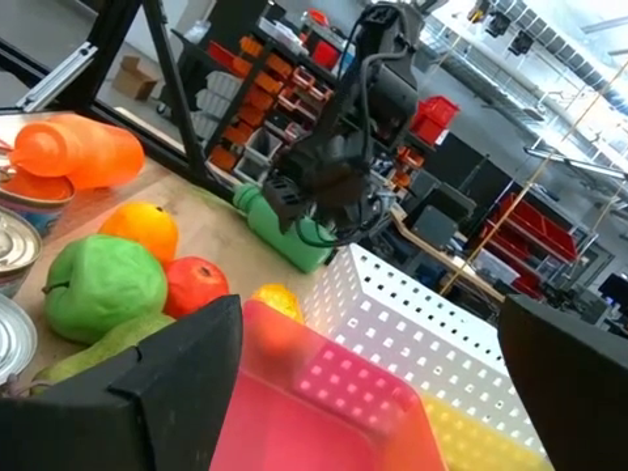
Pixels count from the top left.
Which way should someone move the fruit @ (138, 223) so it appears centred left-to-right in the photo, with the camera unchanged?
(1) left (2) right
2
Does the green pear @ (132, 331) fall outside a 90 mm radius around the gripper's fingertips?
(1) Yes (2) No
1
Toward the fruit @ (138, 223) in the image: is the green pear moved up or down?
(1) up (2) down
1
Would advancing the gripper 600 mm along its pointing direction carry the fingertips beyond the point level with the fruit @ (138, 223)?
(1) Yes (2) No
1
